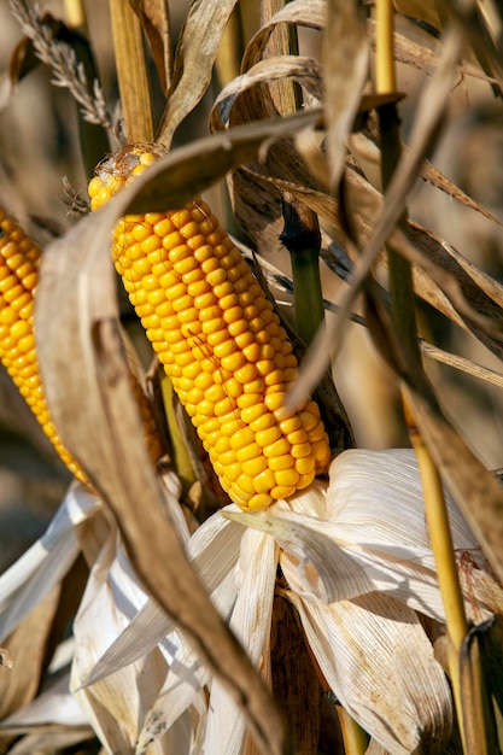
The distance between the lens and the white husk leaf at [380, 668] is 22.3 in.
